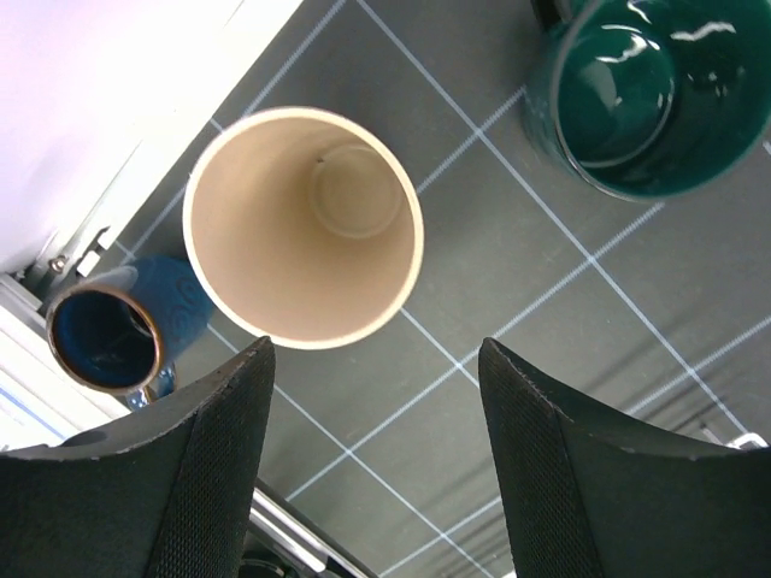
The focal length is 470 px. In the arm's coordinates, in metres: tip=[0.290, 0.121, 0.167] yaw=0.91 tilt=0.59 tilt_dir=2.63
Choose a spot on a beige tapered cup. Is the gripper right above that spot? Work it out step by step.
Beige tapered cup: pixel (302, 223)
Where the gripper would land: (383, 320)
Offset right in the image ≈ -0.055 m
Offset up in the image ≈ 0.019 m
Image right, in the arm's axes = (cos(yaw), sin(yaw)) = (cos(0.91), sin(0.91)) = (0.614, 0.790)
Image up, in the arm's axes = (-sin(yaw), cos(yaw)) = (-0.790, 0.614)
Move = offset right × image right + offset up × image up = -0.055 × (0.614, 0.790) + 0.019 × (-0.790, 0.614) = (-0.049, -0.032) m
New position = tip + move = (0.290, 0.121) + (-0.049, -0.032) = (0.241, 0.089) m
Distance to move = √((-0.049)² + (-0.032)²) = 0.059 m
Lined up (within 0.02 m)? 0.059 ≥ 0.02, so no
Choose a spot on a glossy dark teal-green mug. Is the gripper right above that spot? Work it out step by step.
Glossy dark teal-green mug: pixel (640, 90)
Where the gripper would land: (383, 320)
Offset right in the image ≈ 0.128 m
Offset up in the image ≈ 0.092 m
Image right, in the arm's axes = (cos(yaw), sin(yaw)) = (cos(0.91), sin(0.91)) = (0.614, 0.790)
Image up, in the arm's axes = (-sin(yaw), cos(yaw)) = (-0.790, 0.614)
Move = offset right × image right + offset up × image up = 0.128 × (0.614, 0.790) + 0.092 × (-0.790, 0.614) = (0.006, 0.158) m
New position = tip + move = (0.290, 0.121) + (0.006, 0.158) = (0.296, 0.279) m
Distance to move = √(0.006² + 0.158²) = 0.158 m
Lined up (within 0.02 m)? 0.158 ≥ 0.02, so no
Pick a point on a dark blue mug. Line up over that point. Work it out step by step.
Dark blue mug: pixel (112, 337)
Where the gripper would land: (383, 320)
Offset right in the image ≈ -0.169 m
Offset up in the image ≈ -0.048 m
Image right, in the arm's axes = (cos(yaw), sin(yaw)) = (cos(0.91), sin(0.91)) = (0.614, 0.790)
Image up, in the arm's axes = (-sin(yaw), cos(yaw)) = (-0.790, 0.614)
Move = offset right × image right + offset up × image up = -0.169 × (0.614, 0.790) + (-0.048) × (-0.790, 0.614) = (-0.066, -0.163) m
New position = tip + move = (0.290, 0.121) + (-0.066, -0.163) = (0.224, -0.042) m
Distance to move = √((-0.066)² + (-0.163)²) = 0.176 m
Lined up before moving (within 0.02 m)? 0.176 ≥ 0.02, so no
